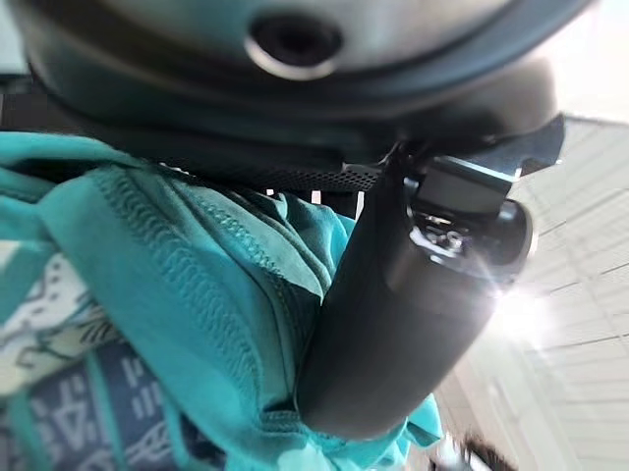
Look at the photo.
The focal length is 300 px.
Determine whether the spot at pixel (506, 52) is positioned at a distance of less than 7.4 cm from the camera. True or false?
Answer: True
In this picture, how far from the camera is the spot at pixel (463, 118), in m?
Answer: It's roughly 0.049 m from the lens.
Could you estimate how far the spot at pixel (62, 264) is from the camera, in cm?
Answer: The camera is 6.1 cm from the spot at pixel (62, 264).
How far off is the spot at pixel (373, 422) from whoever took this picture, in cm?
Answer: About 7.2 cm from the camera.
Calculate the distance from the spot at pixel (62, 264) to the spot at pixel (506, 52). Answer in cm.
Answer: About 8.6 cm apart.
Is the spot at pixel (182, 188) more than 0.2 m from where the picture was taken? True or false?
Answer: False
